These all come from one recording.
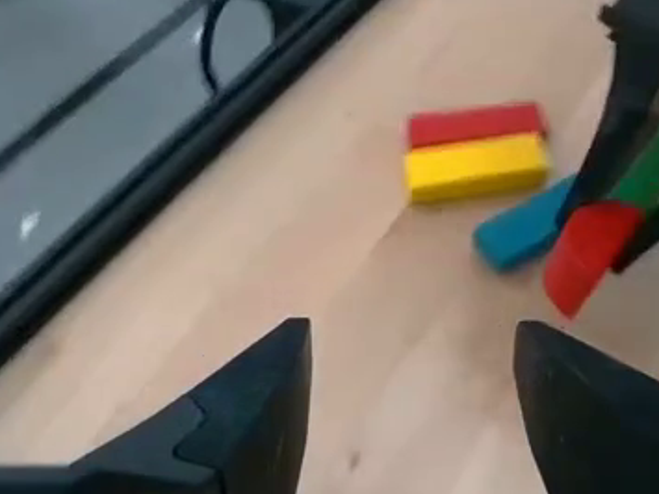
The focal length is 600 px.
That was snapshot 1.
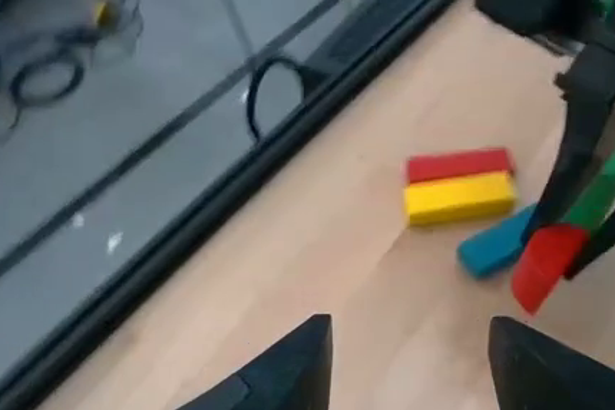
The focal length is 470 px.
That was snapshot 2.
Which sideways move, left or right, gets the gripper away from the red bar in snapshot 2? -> left
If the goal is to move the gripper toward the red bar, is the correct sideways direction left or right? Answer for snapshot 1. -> right
